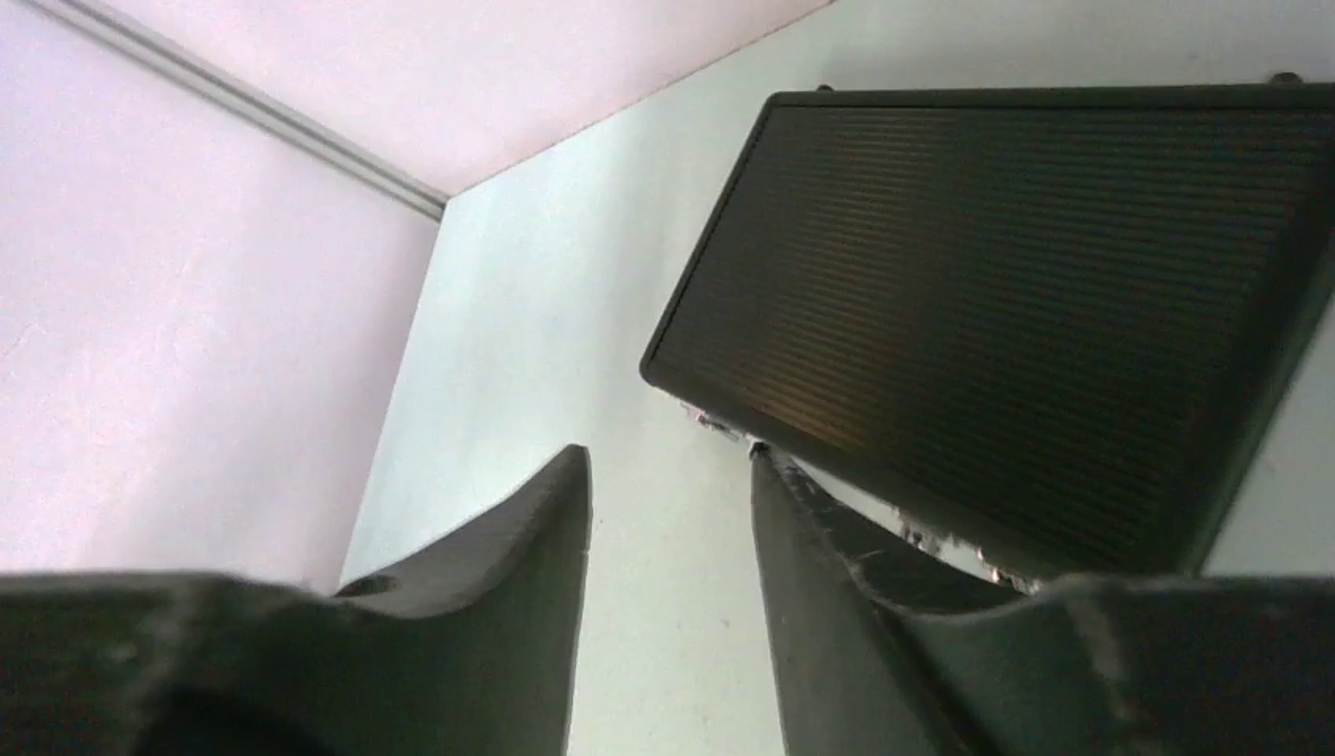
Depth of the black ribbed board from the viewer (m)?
0.267 m.
